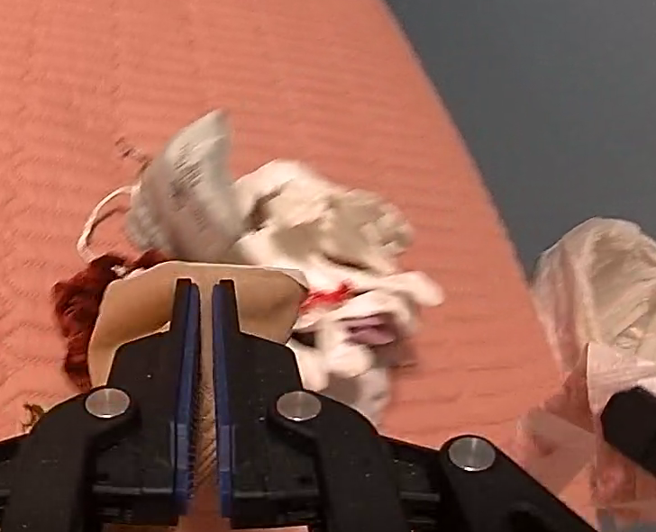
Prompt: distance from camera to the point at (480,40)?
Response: 1.094m or so.

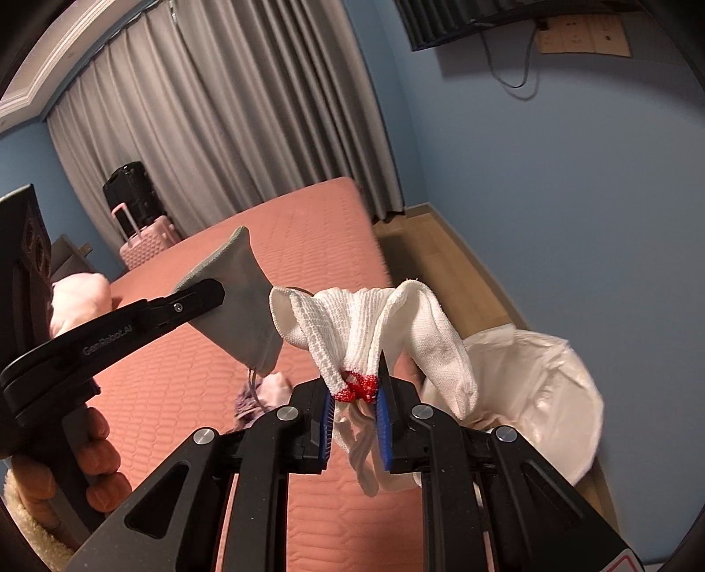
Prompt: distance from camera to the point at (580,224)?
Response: 0.443m or so.

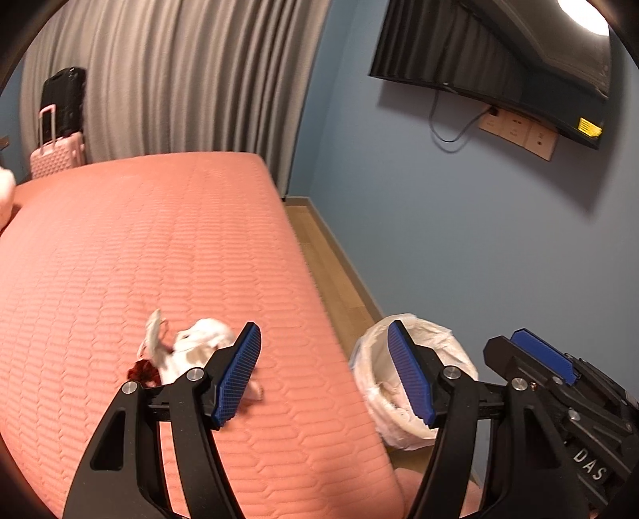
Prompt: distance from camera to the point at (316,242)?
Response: 1.518m or so.

